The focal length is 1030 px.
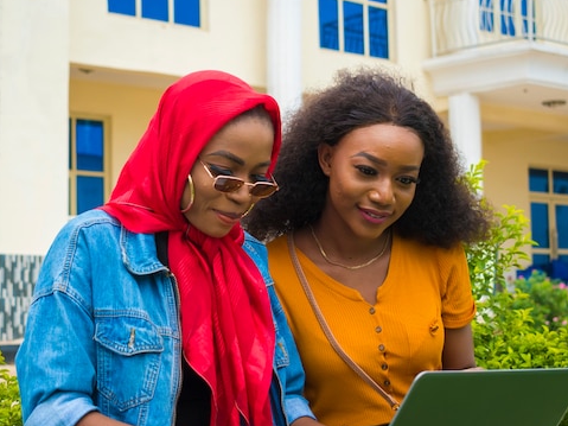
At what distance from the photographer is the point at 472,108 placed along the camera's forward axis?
12.7 m

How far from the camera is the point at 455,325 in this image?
9.76ft

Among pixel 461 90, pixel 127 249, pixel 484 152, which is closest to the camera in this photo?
pixel 127 249

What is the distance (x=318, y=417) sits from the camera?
9.22 ft

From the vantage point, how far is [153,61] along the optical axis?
1096 cm

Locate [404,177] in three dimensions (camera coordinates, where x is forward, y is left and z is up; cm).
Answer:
(277, -32, 10)

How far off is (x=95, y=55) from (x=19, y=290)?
2.68m

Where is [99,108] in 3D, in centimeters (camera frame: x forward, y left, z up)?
(1174, 212, 120)

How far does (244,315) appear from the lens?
2.25 metres

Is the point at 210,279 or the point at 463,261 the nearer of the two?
the point at 210,279

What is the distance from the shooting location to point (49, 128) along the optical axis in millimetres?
9698

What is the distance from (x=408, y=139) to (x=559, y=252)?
47.0 ft

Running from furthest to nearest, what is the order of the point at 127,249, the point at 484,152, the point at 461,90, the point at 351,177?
the point at 484,152
the point at 461,90
the point at 351,177
the point at 127,249

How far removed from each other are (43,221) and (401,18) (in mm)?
5608

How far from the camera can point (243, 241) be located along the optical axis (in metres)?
2.45

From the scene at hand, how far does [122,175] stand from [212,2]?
31.3 feet

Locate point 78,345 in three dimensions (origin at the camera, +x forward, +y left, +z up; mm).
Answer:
(2003, 401, -260)

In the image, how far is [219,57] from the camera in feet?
37.7

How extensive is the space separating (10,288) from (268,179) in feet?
24.6

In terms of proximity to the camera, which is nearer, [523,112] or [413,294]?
[413,294]

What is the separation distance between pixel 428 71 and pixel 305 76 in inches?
73.3

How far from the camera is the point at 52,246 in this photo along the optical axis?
2.08m

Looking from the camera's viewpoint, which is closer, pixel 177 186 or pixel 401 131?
pixel 177 186
